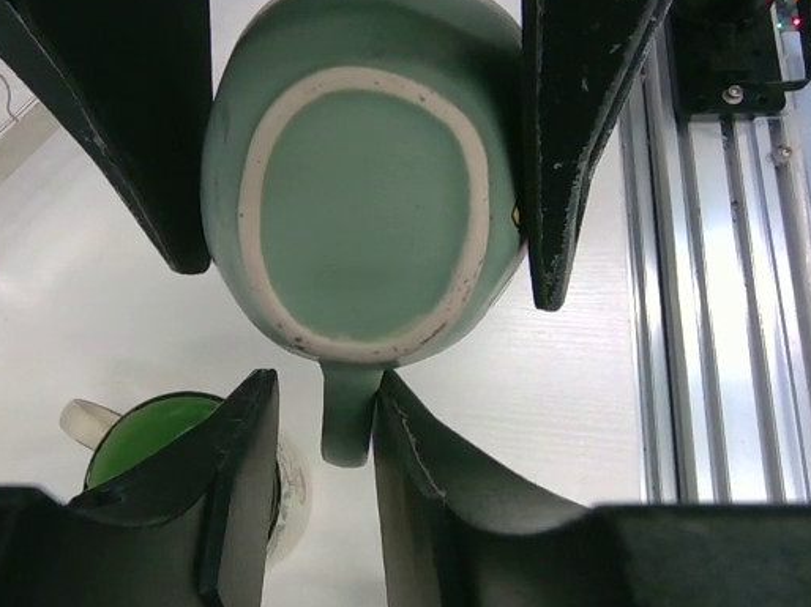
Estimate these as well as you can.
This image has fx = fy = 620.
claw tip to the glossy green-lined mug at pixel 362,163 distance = 0.066 meters
